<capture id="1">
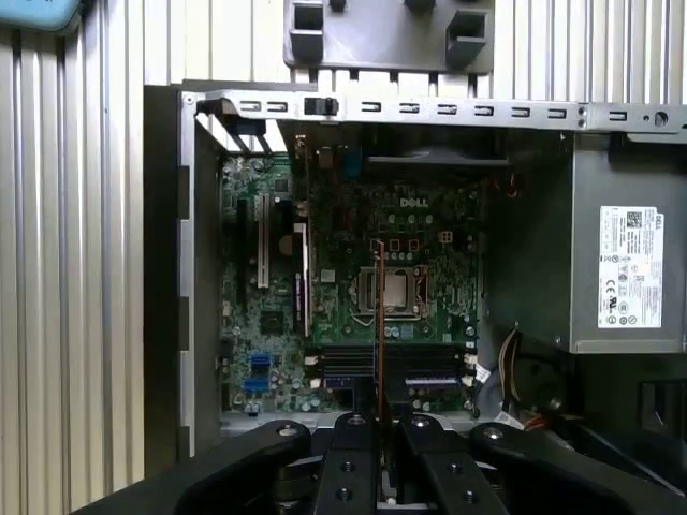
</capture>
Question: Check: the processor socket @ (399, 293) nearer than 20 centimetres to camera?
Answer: nope

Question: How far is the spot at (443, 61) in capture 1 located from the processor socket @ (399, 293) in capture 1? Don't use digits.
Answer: twenty-three centimetres

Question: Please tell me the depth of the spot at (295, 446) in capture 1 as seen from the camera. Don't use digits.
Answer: eleven centimetres

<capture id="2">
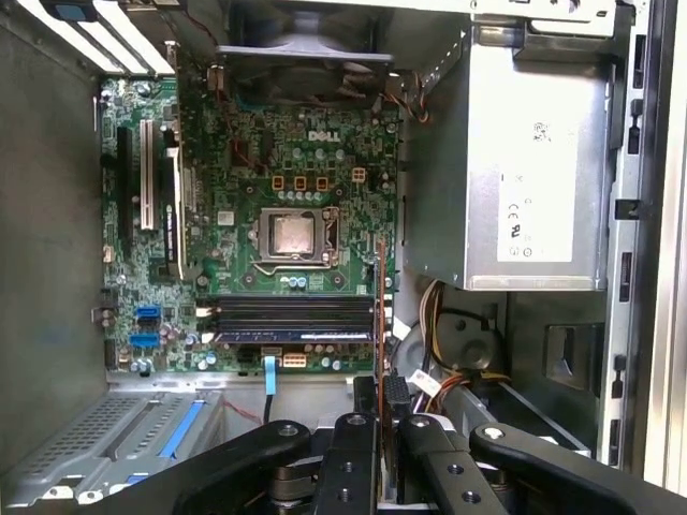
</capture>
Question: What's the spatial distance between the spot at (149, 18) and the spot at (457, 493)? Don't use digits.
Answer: twenty-eight centimetres

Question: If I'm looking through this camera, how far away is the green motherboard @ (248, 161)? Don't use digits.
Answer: thirty-five centimetres

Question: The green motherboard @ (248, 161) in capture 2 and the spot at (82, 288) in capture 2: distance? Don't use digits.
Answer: sixteen centimetres

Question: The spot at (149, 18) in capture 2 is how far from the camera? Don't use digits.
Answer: twenty-four centimetres

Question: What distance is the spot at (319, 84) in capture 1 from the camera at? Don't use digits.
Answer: forty-one centimetres

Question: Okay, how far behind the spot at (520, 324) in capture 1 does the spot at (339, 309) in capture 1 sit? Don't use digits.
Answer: six centimetres

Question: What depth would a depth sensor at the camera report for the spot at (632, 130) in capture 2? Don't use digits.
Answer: twenty-two centimetres

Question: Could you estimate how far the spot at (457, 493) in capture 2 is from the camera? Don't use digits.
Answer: eight centimetres

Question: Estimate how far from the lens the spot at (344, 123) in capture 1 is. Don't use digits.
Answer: twenty-five centimetres

